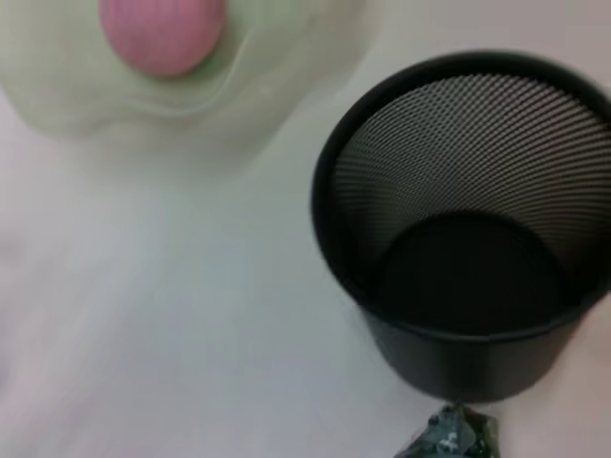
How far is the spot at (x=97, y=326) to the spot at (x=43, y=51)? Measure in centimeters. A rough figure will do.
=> 17
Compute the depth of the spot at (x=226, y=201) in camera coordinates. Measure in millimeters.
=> 281
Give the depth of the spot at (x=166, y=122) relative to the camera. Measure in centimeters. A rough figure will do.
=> 31
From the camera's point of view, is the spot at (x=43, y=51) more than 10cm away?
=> yep
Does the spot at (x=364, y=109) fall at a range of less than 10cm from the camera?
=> nope
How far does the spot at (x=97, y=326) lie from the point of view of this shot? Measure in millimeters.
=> 269
